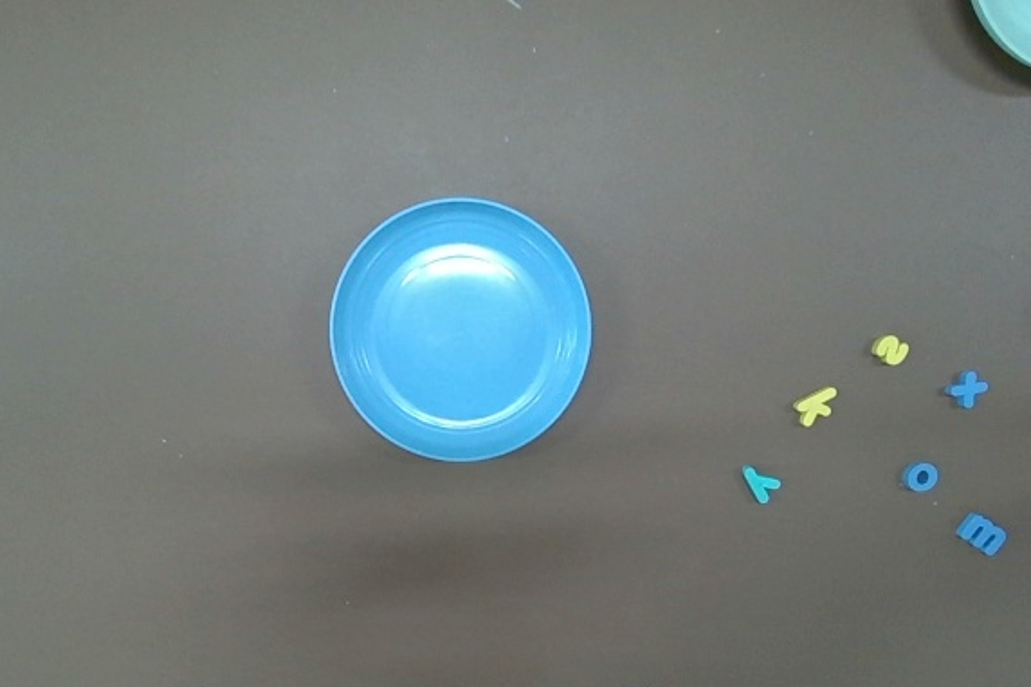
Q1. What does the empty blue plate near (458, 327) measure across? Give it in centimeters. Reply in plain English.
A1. Measured across, the empty blue plate near (458, 327) comes to 19.8cm.

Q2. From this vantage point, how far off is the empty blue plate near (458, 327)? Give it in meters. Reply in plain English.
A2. From the lens, the empty blue plate near (458, 327) is about 0.542m away.

